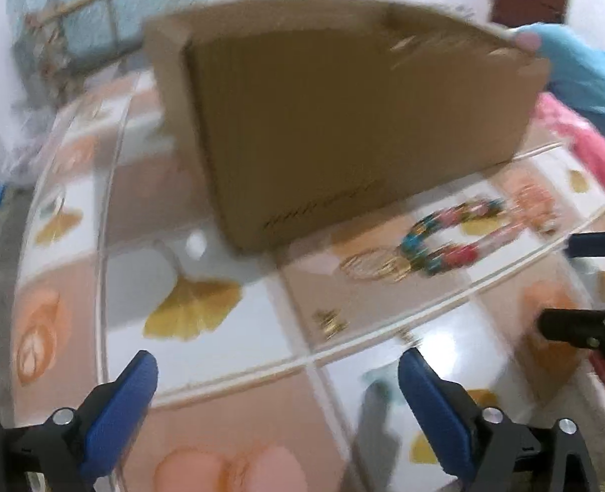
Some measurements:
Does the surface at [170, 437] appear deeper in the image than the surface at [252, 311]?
No

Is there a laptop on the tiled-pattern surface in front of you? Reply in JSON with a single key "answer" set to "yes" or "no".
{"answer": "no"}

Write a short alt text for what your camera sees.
Gripper over a tile-patterned table with a beaded bracelet and cardboard box

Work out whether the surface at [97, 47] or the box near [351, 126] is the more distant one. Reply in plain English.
The surface at [97, 47] is further.

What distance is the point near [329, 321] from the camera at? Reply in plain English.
13.9 cm or so.

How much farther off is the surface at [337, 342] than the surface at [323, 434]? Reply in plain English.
That's about 2.7 cm.

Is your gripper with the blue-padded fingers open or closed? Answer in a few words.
It is open.

